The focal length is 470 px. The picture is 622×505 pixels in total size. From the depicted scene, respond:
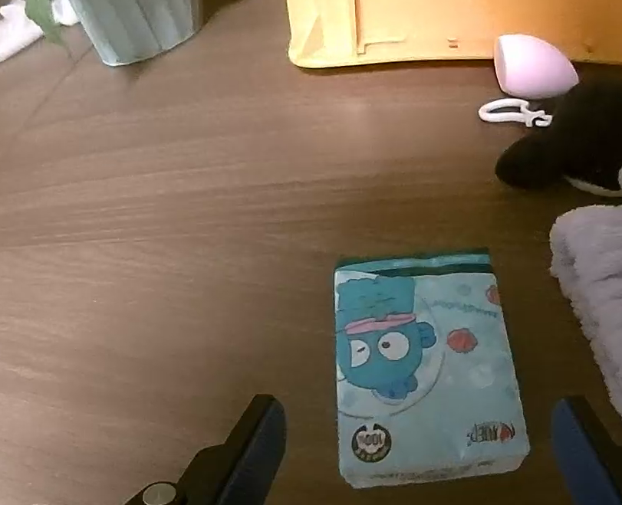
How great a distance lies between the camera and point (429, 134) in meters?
0.23

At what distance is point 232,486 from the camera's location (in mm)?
82

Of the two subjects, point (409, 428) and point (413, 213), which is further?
point (413, 213)

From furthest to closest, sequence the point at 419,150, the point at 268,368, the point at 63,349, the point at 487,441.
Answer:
the point at 419,150 → the point at 63,349 → the point at 268,368 → the point at 487,441

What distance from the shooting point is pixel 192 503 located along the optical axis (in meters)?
0.08

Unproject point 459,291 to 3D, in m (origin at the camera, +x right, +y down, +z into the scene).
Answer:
(0.045, 0.012, 0.139)

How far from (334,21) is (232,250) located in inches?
5.84

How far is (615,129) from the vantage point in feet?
0.52

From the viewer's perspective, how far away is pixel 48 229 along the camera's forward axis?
0.779 feet

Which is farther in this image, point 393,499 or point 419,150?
point 419,150

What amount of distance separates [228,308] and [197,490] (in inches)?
4.23

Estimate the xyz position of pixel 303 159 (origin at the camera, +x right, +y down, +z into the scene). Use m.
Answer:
(-0.005, -0.046, 0.232)

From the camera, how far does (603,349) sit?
129mm

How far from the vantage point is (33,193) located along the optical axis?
0.866 ft

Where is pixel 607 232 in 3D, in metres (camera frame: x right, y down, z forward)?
(0.100, -0.008, 0.138)

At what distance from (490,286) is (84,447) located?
15.9 centimetres

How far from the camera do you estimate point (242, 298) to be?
18.6 cm

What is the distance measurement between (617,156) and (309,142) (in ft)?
0.49

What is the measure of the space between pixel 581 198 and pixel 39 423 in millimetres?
259

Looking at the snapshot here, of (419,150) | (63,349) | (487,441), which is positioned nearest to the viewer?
(487,441)

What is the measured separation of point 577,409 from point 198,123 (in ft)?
0.81

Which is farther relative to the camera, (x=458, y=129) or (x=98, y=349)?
(x=458, y=129)

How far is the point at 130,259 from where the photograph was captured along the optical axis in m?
0.21
